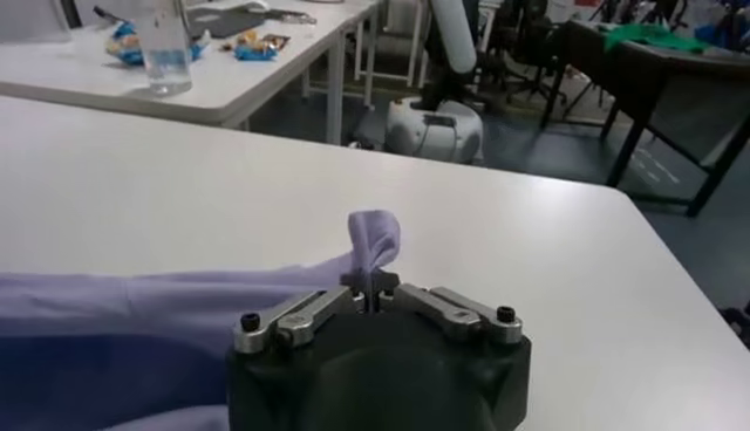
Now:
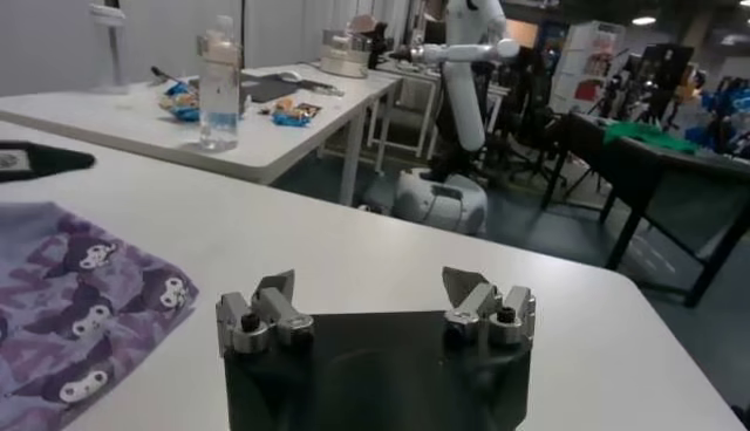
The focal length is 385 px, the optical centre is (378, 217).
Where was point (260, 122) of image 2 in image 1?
[221, 59]
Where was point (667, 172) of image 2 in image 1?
[672, 77]
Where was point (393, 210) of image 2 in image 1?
[385, 144]
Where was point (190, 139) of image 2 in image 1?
[138, 85]
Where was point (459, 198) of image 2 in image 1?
[453, 125]
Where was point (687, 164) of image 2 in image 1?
[694, 65]
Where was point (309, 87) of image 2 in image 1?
[278, 16]
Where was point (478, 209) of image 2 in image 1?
[473, 135]
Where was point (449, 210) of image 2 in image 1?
[443, 139]
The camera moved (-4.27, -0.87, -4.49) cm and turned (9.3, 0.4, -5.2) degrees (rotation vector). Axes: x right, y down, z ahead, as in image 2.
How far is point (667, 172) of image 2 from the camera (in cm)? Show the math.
Same point in image 1: (672, 77)
Lens distortion: small
Without the rotation = (672, 77) rotated by (-9.3, -0.4, 5.2) degrees = (665, 170)
Shift in x = 665 - 667 = -2 px, too small to triangulate
Estimated depth ≈ 187.2 cm
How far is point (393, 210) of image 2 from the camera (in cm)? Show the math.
Same point in image 1: (385, 144)
Lens distortion: small
Without the rotation = (385, 144) rotated by (-9.3, -0.4, 5.2) degrees = (386, 208)
Shift in x = 386 - 393 = -7 px, too small to triangulate
Estimated depth ≈ 239.0 cm
